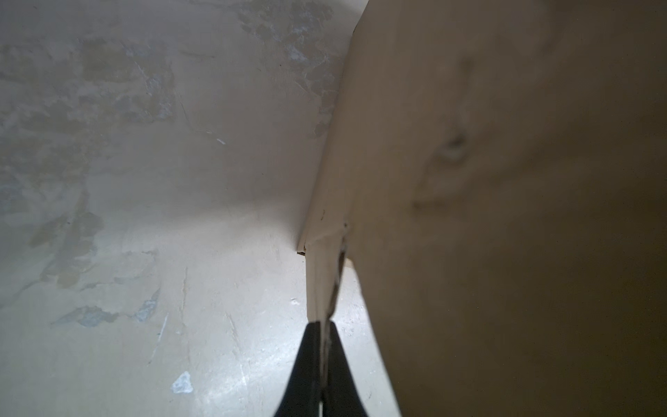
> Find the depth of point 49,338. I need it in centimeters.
Approximately 18.4 centimeters
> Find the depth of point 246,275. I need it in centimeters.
Approximately 23.7 centimeters
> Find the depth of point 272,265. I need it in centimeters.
Approximately 24.6 centimeters
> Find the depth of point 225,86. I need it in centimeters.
Approximately 25.5 centimeters
